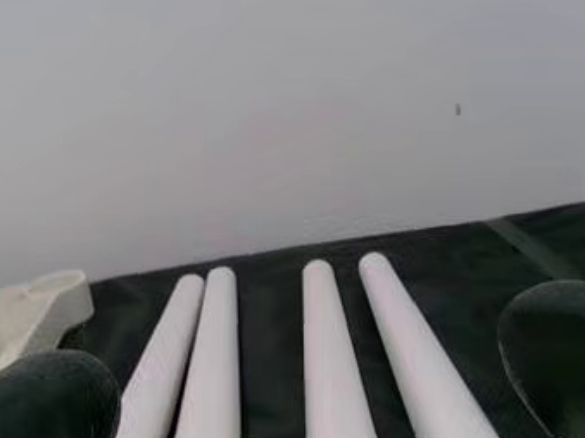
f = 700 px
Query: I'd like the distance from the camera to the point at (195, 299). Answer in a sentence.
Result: It's about 20 inches away.
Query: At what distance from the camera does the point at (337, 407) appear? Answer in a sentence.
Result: The point at (337, 407) sits about 12 inches away.
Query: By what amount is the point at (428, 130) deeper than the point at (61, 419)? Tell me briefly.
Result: Around 22 inches, I think.
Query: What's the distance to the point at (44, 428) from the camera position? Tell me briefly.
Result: Estimated at 3 inches.
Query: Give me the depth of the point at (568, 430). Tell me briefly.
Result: About 3 inches from the camera.
